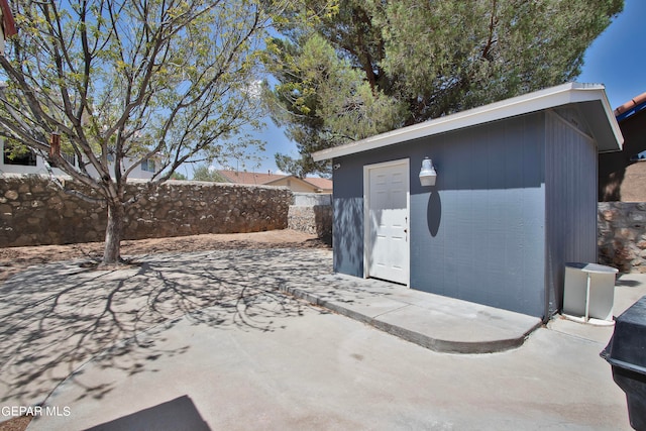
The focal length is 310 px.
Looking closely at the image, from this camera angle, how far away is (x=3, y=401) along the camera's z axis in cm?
228

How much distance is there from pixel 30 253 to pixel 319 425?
8.98 m

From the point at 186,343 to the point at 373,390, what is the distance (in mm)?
2007

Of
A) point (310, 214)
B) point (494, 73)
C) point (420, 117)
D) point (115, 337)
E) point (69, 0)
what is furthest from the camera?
point (310, 214)

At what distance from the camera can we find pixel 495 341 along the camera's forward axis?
3.03 m

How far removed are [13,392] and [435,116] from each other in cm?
836

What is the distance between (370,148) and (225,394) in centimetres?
422

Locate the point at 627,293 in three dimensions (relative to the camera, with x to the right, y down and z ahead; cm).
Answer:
(469, 120, 478)

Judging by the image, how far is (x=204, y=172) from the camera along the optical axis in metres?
31.0

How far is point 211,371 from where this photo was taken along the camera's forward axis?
267 cm

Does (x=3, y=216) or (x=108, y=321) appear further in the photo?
(x=3, y=216)

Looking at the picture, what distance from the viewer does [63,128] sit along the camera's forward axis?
5250 millimetres

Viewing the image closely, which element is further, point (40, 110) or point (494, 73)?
point (494, 73)

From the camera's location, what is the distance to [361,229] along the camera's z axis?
18.8 ft

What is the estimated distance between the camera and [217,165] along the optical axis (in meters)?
8.12

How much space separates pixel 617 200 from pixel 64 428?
1135 centimetres

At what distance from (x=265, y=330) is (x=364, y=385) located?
4.93 ft

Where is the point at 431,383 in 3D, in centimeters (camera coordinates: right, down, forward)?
(88, 136, 251)

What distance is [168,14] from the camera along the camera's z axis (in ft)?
16.9

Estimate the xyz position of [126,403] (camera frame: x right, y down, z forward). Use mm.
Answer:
(-1423, 1360, 2246)

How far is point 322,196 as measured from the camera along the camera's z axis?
47.8ft

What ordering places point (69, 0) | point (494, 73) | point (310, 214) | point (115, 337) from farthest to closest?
point (310, 214) > point (494, 73) > point (69, 0) > point (115, 337)
